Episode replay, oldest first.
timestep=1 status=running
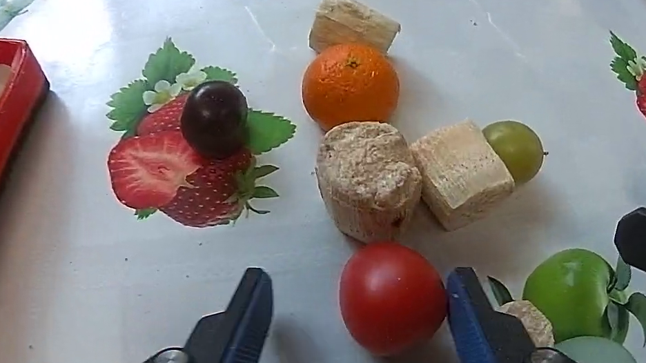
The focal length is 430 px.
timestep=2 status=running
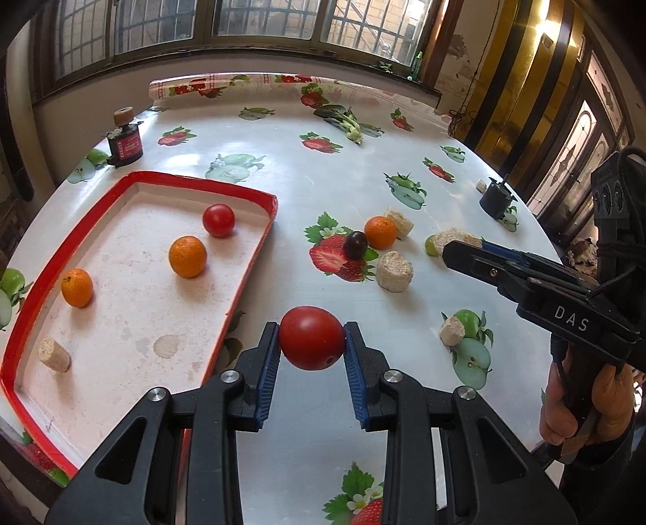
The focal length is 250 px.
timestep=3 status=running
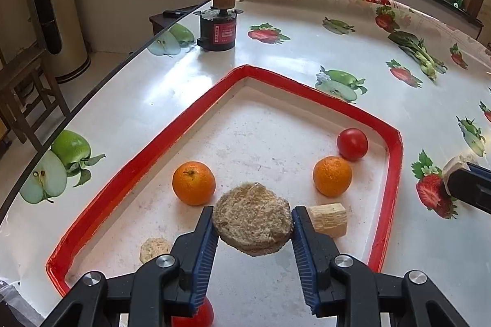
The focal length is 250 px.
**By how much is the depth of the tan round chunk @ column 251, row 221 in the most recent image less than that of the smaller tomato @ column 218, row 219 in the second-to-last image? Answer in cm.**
11.3cm

